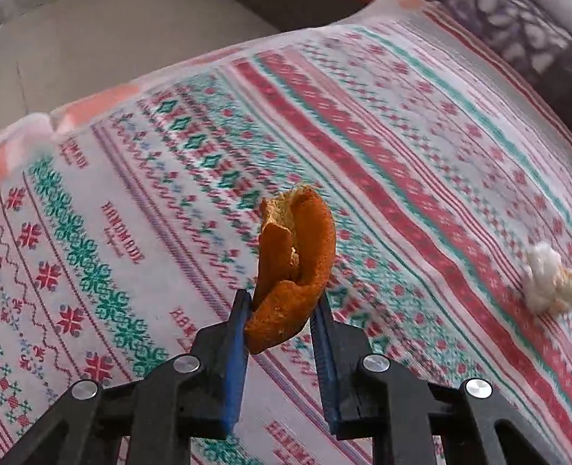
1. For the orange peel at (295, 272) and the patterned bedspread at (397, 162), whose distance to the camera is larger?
The patterned bedspread.
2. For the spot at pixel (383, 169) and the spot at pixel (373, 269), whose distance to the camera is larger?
The spot at pixel (383, 169).
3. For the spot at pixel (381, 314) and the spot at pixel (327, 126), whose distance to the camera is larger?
The spot at pixel (327, 126).
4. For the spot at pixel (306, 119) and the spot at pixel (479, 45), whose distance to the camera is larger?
The spot at pixel (479, 45).
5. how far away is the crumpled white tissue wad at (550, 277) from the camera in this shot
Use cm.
17.4 centimeters.
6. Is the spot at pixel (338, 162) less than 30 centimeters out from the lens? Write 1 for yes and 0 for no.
1
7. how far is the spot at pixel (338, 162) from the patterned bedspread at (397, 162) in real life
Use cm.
4.5 centimeters.
